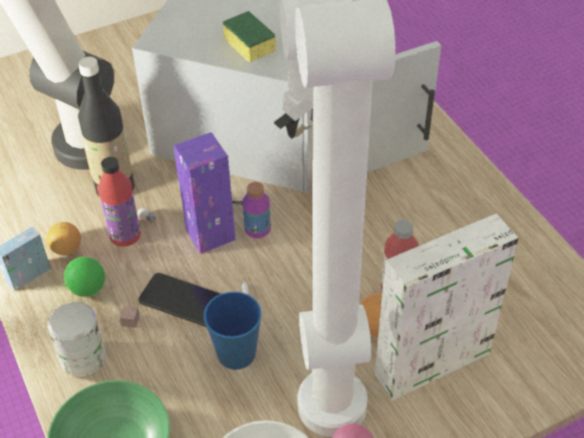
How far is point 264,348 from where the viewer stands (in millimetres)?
1569

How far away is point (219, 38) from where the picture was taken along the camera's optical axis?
1.702 m

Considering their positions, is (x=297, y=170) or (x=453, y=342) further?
(x=297, y=170)

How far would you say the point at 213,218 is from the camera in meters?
1.656

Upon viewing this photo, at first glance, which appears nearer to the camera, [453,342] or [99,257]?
[453,342]

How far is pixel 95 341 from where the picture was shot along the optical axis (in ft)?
4.903

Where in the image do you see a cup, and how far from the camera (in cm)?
[234,322], 155.4 cm

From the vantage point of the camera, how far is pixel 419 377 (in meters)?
1.488

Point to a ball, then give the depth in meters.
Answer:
(84, 276), 1.596 meters

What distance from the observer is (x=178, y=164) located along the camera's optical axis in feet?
5.272

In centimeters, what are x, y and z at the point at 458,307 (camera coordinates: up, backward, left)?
(-12.9, -139.2, -24.4)

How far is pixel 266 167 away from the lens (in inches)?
70.53

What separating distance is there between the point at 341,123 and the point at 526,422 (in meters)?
0.693

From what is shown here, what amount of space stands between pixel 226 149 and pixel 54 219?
1.138ft

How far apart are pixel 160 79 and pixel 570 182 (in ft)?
5.499

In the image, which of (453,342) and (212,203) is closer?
(453,342)

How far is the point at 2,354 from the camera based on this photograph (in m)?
2.563

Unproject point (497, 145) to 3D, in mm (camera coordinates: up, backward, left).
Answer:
(239, -3083, -669)

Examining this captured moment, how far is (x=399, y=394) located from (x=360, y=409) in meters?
0.080
